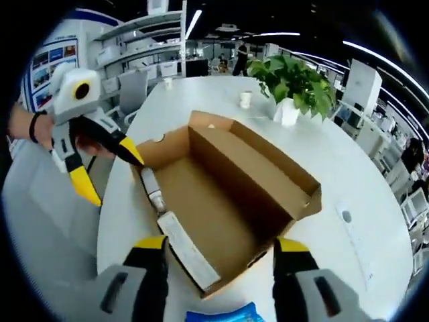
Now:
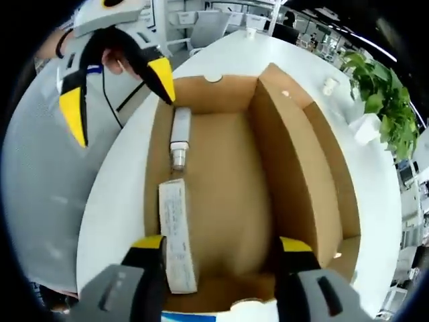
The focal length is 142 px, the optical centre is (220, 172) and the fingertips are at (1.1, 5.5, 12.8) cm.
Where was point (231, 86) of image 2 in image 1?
[173, 139]
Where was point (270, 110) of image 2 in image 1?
[206, 145]
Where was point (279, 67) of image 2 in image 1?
[199, 111]
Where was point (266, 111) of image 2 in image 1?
[203, 146]
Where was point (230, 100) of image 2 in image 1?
[176, 150]
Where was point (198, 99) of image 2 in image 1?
[156, 157]
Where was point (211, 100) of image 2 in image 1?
[164, 155]
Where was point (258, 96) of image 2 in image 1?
[193, 139]
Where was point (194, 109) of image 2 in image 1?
[154, 166]
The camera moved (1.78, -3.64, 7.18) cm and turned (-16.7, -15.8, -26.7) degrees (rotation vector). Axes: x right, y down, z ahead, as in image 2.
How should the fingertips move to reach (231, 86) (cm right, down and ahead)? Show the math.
Same point in image 1: (173, 139)
Lens distortion: too large to triangulate
Estimated depth ≈ 20.6 cm
Right of the camera ≈ 1.8 cm
Down from the camera ≈ -14.5 cm
Offset = (right, down, depth) - fingertips = (1.8, -14.5, 20.6) - (1.1, 5.5, 12.8) = (0.7, -20.0, 7.8) cm
Between the fingers? no
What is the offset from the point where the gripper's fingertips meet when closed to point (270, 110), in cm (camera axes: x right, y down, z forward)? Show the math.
Same point in image 1: (206, 145)
Lens distortion: too large to triangulate
Estimated depth ≈ 17.8 cm
Right of the camera ≈ 7.1 cm
Down from the camera ≈ -8.9 cm
Offset = (right, down, depth) - fingertips = (7.1, -8.9, 17.8) - (1.1, 5.5, 12.8) = (6.0, -14.4, 5.0) cm
Between the fingers? no
